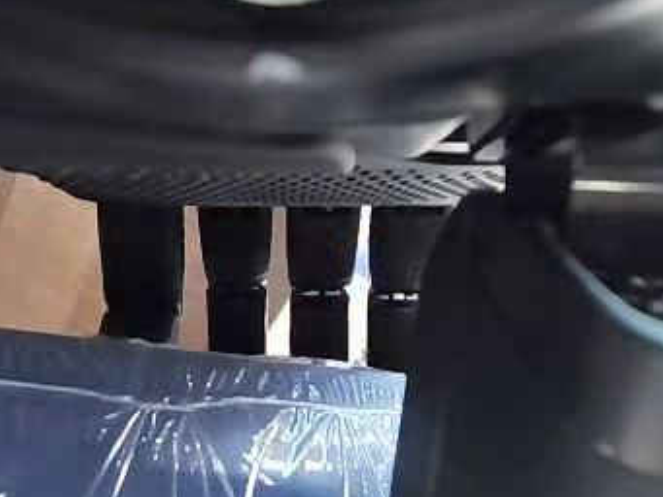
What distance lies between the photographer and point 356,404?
0.102m

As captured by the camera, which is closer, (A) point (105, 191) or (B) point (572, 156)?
(B) point (572, 156)

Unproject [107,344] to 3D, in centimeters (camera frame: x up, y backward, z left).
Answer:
(-1.5, -8.9, 3.5)

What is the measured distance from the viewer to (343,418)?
98 mm

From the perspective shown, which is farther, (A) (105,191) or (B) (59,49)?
(A) (105,191)

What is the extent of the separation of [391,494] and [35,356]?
55mm

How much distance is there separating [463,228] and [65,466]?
0.060 meters

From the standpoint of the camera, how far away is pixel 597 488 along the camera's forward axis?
0.047 metres

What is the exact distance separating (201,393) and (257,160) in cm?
4.3

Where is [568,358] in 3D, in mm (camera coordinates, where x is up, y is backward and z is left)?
(-9, -49, -19)

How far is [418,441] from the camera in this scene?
67 mm

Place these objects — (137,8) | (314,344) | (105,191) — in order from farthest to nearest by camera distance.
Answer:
(314,344) → (105,191) → (137,8)

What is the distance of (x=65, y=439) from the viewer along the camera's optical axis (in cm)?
7.6

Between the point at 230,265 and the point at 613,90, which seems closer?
the point at 613,90

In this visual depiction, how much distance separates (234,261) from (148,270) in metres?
0.022

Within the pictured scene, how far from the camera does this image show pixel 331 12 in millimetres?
48

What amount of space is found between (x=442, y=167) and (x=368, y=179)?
0.012m

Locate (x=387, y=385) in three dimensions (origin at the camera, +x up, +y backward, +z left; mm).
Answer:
(-26, -109, -11)

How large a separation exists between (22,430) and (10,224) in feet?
2.072

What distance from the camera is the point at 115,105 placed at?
0.054 meters

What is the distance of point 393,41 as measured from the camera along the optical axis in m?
0.049

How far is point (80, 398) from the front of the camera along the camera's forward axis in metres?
0.081

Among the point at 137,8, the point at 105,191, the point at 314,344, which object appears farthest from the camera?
the point at 314,344
